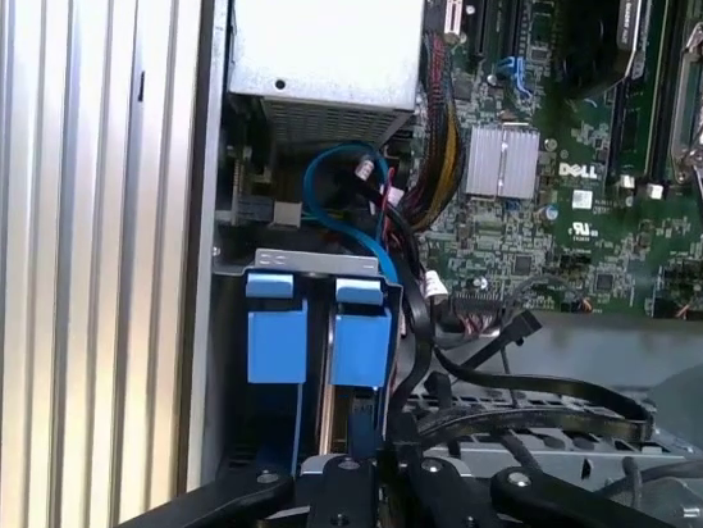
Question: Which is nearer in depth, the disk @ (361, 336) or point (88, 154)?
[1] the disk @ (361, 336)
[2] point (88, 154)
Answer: 1

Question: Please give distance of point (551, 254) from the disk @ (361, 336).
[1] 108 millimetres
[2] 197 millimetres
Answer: 2

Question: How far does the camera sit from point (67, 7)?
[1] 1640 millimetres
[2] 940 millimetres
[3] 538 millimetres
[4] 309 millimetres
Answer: 4

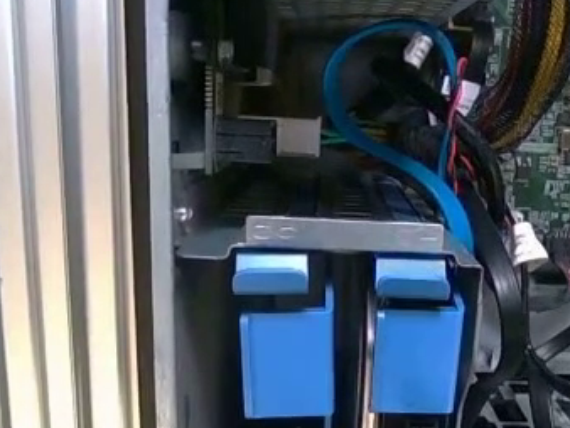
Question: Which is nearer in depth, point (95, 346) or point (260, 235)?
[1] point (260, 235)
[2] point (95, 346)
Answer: 1

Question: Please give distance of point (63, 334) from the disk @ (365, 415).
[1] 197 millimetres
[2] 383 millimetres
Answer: 1

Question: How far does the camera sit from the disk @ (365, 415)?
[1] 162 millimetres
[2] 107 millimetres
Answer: 1

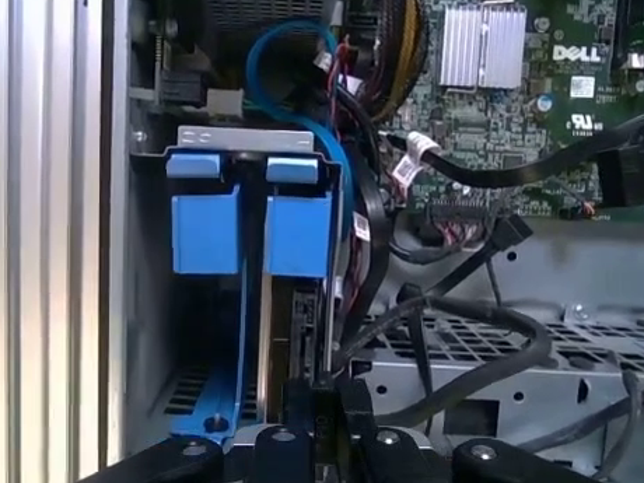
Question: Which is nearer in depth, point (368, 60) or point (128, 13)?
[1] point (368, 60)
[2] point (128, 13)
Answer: 2

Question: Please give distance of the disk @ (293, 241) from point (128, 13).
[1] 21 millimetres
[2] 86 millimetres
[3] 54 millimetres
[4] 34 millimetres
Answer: 2

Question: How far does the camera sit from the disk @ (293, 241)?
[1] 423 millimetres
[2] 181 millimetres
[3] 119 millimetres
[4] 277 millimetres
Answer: 2

